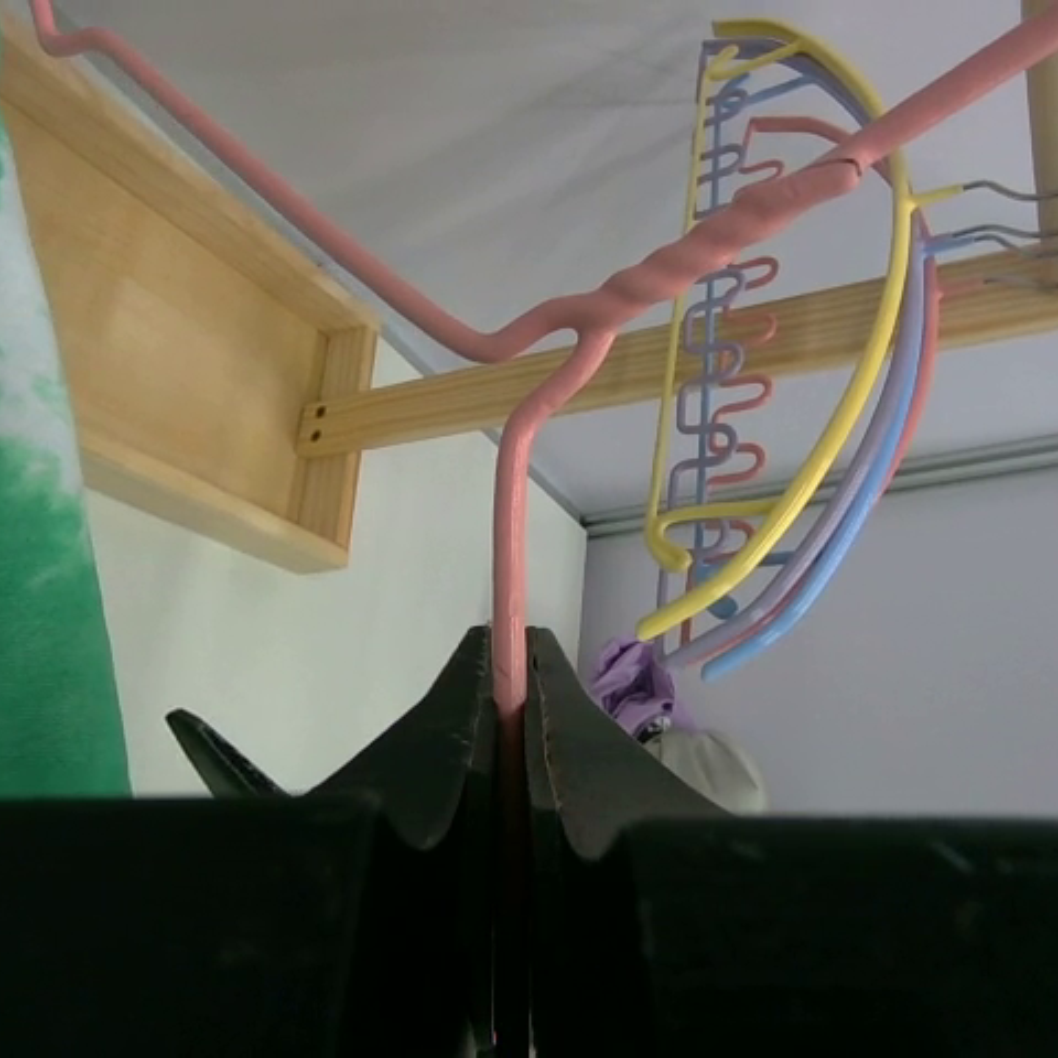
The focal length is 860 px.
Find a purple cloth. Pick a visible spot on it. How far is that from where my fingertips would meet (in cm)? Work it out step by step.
Where the fingertips would meet: pixel (510, 641), depth ~ 14.9 cm
Purple cloth: pixel (633, 684), depth ~ 87.7 cm
Ahead = object depth - fingertip depth = 87.7 - 14.9 = 72.8 cm
Right of the fingertips ~ 13.0 cm
Down from the fingertips ~ 13.7 cm
Total distance = sqrt(ahead**2 + right**2 + down**2) = sqrt(72.8**2 + 13.0**2 + 13.7**2) = 75.2 cm
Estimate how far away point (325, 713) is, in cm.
71.6
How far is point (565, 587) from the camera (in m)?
1.130
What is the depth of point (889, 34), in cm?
55.6
